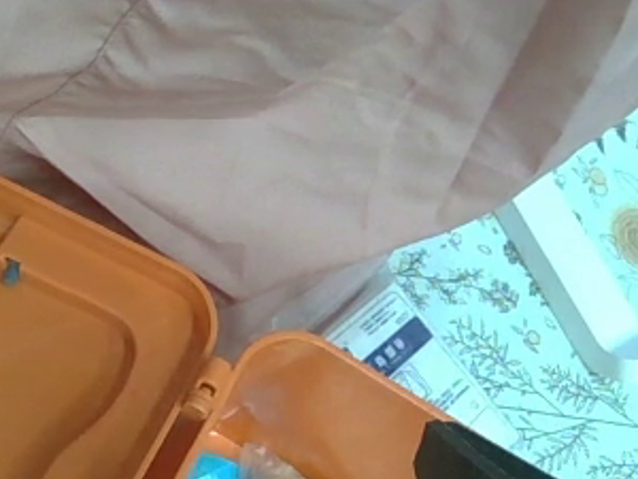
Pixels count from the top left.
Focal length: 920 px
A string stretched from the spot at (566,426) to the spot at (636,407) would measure 4.5 centimetres.
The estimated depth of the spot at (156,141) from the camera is 32.3 centimetres.
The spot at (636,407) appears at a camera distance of 50.0 centimetres.
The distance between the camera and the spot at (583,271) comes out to 49.5 centimetres.
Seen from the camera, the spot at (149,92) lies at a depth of 28.4 centimetres.
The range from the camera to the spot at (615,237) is 54.0 centimetres.
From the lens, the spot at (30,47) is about 25.2 centimetres away.
